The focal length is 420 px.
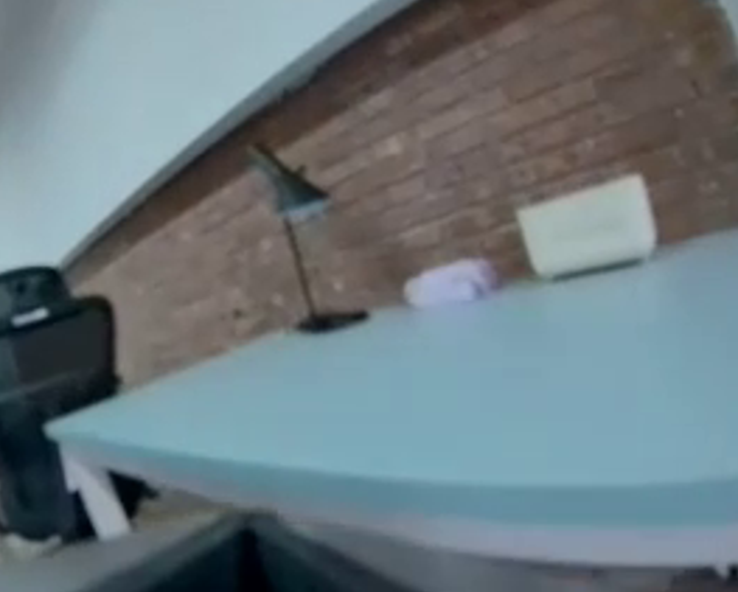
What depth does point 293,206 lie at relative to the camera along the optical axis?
0.92 m

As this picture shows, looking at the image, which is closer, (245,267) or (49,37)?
(245,267)

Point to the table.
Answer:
(686, 380)

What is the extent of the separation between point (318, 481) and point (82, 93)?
1973 millimetres

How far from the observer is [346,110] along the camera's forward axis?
3.494 ft

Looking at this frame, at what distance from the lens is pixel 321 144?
112.5 cm

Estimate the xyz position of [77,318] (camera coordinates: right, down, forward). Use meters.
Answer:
(-0.809, 0.062, 0.989)

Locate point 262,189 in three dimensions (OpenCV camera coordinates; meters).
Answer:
(-0.321, -0.336, 1.263)

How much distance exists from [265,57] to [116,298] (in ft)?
5.00

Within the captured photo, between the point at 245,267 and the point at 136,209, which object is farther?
the point at 136,209

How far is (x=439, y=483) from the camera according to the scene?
21.7cm

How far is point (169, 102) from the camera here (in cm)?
120.1

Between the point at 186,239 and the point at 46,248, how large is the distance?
1295 mm

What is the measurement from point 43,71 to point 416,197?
2087mm

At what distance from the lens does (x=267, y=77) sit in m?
1.00

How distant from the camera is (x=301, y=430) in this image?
34.7cm

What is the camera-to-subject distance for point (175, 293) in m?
1.61

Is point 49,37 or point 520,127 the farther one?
point 49,37
